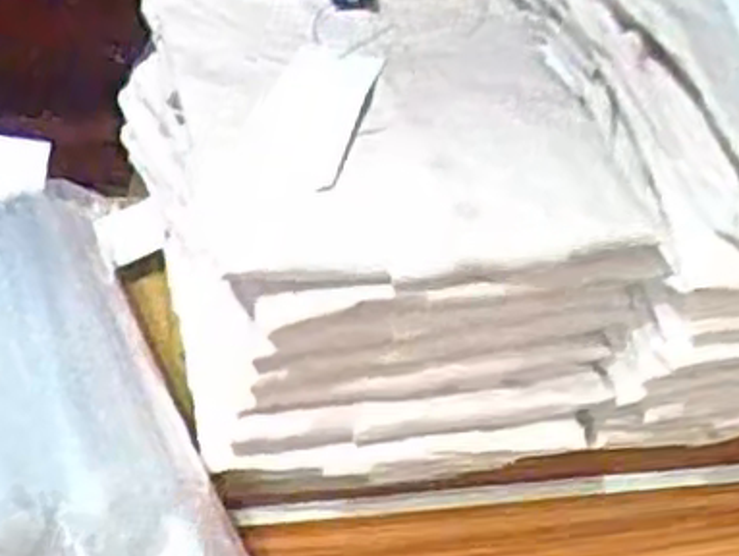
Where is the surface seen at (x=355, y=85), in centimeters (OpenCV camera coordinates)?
(-0.7, -9.7, 63.0)

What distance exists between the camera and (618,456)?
715 mm

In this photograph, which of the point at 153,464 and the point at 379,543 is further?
the point at 379,543

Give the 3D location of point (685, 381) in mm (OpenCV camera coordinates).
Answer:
(166, 55, 658)

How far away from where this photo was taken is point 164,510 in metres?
0.554

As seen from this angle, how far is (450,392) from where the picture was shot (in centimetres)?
63.7

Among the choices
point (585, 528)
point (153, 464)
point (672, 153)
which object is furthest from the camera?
point (585, 528)

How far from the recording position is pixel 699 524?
2.310 ft

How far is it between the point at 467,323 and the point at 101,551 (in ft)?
0.676

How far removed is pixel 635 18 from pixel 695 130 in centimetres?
7.4

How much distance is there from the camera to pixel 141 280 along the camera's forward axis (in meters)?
0.771

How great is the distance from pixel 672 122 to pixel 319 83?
0.586ft

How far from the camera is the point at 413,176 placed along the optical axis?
579mm

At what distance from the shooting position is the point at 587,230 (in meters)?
0.585

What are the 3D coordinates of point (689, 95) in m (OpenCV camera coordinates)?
(0.159, -0.091, 0.633)

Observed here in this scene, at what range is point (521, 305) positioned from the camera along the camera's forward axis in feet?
1.983

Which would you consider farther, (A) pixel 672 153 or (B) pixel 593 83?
(B) pixel 593 83

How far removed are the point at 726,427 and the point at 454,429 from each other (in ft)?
0.558

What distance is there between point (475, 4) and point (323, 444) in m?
0.285

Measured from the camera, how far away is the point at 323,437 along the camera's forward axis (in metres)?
0.632

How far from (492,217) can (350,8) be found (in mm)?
190

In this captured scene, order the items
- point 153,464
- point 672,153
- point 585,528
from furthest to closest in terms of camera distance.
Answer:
point 585,528, point 672,153, point 153,464
